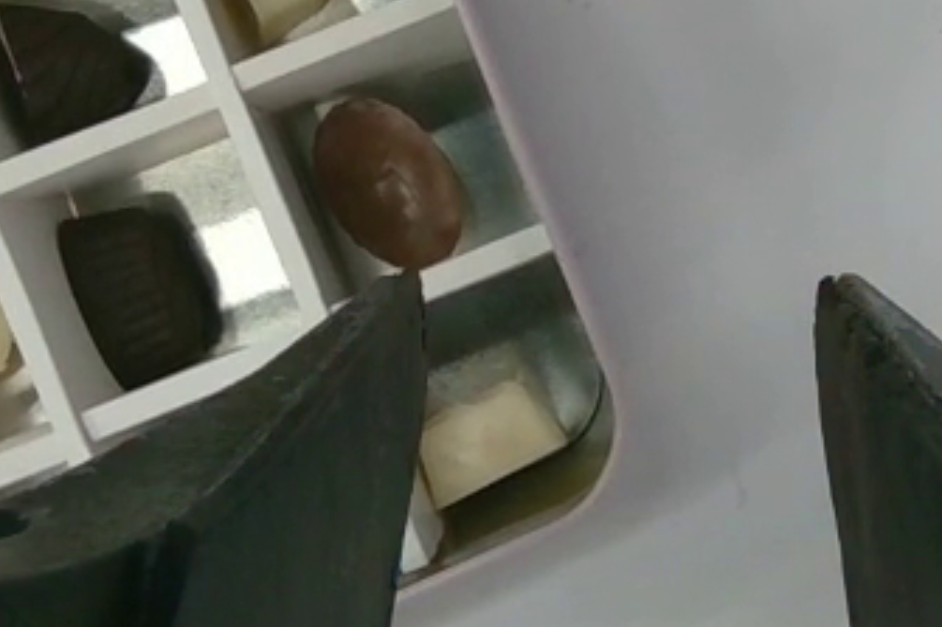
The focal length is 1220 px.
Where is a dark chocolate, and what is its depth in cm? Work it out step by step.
Position in the image: (85, 71)
Edge pixels: (16, 76), (137, 50)
Apparent span = √((137 − 16)² + (76 − 50)²) = 124 px
True span ≈ 2.2 cm
Distance = focal length × true span ÷ apparent span = 1220 × 2.2 ÷ 124 = 21.6 cm
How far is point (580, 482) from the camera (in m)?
0.216
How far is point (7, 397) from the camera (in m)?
0.231
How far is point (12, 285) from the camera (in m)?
0.199
